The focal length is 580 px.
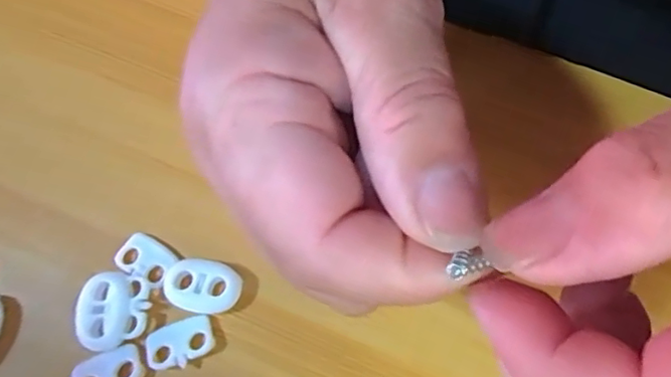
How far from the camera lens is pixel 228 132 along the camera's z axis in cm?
11.4

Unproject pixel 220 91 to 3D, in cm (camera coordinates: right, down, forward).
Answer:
(-2.1, -1.9, 11.5)

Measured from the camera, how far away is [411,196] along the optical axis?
110 millimetres

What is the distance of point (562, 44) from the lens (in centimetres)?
18.6

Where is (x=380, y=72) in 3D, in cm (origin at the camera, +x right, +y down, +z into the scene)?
(0.9, -2.3, 11.5)

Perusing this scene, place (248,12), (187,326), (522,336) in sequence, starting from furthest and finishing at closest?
(187,326), (248,12), (522,336)

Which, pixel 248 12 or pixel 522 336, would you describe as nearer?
pixel 522 336

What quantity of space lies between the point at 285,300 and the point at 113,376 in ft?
0.166

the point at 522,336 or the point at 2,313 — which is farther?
the point at 2,313

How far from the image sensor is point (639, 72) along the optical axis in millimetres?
182

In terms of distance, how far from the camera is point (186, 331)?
0.182m

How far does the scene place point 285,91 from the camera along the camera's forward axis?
0.114 metres

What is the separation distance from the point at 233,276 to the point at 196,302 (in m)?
0.012

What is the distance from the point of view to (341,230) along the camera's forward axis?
0.109 m

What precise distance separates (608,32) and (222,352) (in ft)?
0.514

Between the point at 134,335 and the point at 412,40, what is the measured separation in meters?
0.120

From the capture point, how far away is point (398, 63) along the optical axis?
11.5cm

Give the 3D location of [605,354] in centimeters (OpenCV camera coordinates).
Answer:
(4.3, 2.7, 8.9)

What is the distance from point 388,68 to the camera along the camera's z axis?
11.5 centimetres

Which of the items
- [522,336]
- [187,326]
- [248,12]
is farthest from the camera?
[187,326]

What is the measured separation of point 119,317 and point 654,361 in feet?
0.482

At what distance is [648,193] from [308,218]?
0.192 ft
